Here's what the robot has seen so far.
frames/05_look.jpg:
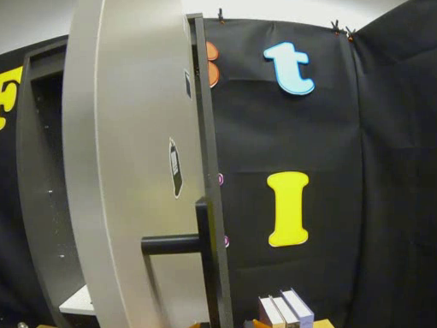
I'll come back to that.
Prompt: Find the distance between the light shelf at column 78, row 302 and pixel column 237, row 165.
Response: 65 centimeters

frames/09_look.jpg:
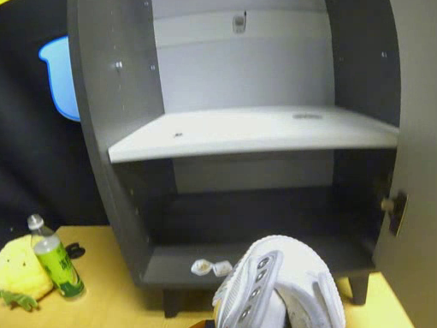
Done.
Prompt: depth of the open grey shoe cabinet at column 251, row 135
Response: 30 centimeters

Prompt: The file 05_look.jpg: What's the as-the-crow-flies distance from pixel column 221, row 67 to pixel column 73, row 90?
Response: 90 centimeters

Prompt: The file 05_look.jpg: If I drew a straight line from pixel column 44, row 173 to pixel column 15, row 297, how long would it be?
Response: 70 centimeters

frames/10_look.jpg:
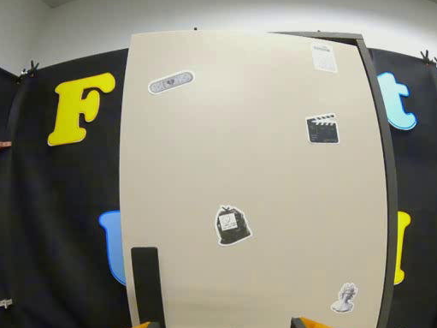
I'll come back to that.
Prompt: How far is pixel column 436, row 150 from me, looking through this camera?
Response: 80 centimeters

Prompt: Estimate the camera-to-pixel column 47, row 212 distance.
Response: 80 centimeters

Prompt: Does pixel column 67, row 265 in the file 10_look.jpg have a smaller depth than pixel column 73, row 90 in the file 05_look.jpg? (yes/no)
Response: no

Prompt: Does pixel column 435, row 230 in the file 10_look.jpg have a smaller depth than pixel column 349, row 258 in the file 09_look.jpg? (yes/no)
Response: no

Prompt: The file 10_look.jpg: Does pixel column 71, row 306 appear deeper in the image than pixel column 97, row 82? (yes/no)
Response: no

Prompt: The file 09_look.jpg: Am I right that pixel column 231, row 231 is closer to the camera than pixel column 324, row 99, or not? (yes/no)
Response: yes

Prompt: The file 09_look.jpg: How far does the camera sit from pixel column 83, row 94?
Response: 26 centimeters

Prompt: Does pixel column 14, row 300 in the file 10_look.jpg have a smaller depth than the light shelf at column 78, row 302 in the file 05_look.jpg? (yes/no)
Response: no

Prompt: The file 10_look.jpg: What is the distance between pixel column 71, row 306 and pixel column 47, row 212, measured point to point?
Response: 36 centimeters

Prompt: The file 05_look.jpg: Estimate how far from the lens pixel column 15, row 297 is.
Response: 72 centimeters

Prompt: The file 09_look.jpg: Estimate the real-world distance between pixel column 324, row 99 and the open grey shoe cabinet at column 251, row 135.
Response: 30 centimeters

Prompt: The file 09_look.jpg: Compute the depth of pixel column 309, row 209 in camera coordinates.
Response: 49 centimeters

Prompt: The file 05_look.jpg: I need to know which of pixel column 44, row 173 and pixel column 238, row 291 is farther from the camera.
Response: pixel column 238, row 291

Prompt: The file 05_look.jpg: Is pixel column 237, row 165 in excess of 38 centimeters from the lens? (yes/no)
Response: yes

